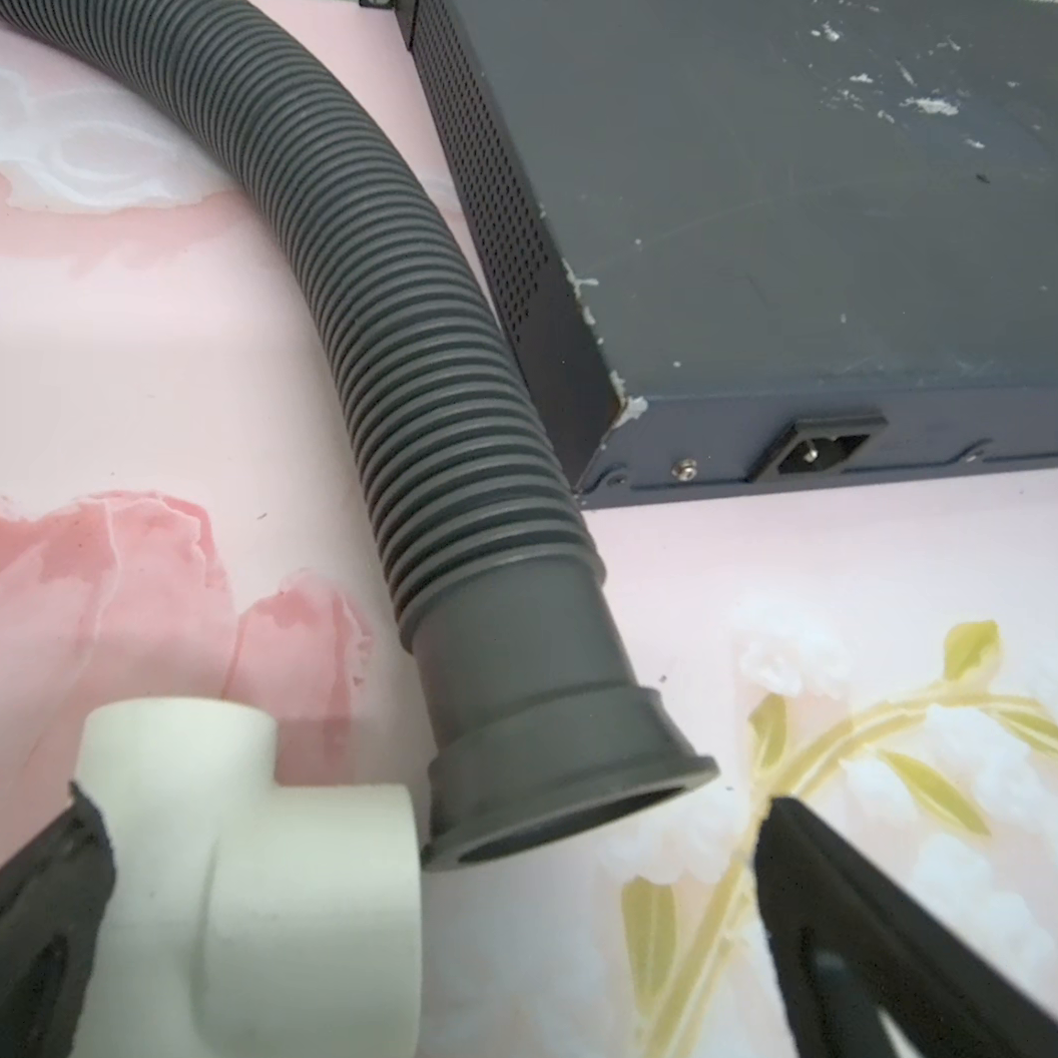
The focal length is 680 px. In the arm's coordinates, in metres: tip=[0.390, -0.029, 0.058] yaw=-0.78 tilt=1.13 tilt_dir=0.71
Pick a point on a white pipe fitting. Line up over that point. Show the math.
White pipe fitting: at (255, 966)
Going straight down, the gripper lands at: (418, 859)
Gap right in the picture ≈ -0.023 m
Gap up in the picture ≈ -0.013 m
Picture right, in the arm's axes = (cos(yaw), sin(yaw)) = (cos(-0.78), sin(-0.78)) = (0.711, -0.703)
Picture up, in the arm's axes = (-sin(yaw), cos(yaw)) = (0.703, 0.711)
Move = gap right * picture right + gap up * picture up = -0.023 * (0.711, -0.703) + (-0.013) * (0.703, 0.711) = (-0.025, 0.007) m
Target = tip + move = (0.390, -0.029) + (-0.025, 0.007) = (0.365, -0.022) m
Length of the move = sqrt((-0.025)^2 + 0.007^2) = 0.026 m
Lined up to begin with (within 0.02 m)? 0.026 >= 0.02, so no
